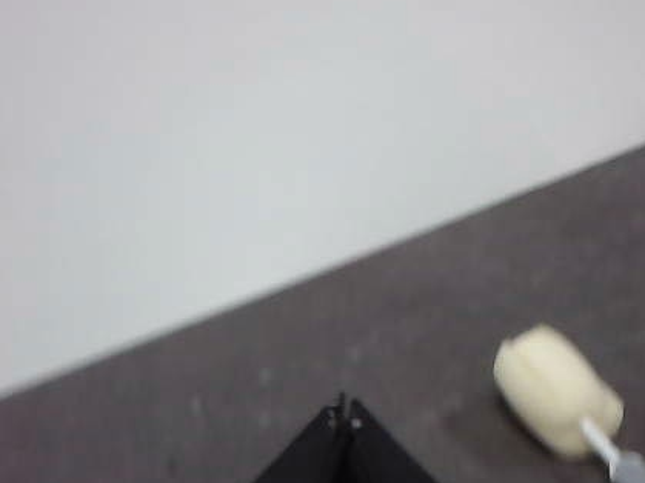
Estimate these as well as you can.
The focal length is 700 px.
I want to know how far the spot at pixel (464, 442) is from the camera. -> About 447 mm from the camera.
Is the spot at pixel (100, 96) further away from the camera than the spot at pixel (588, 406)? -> yes
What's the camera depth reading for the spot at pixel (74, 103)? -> Depth: 690 mm.
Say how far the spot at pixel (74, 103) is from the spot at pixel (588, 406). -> roughly 540 mm
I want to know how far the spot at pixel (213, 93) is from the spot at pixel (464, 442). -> Just about 445 mm.
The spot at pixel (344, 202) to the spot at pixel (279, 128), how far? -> Roughly 111 mm.
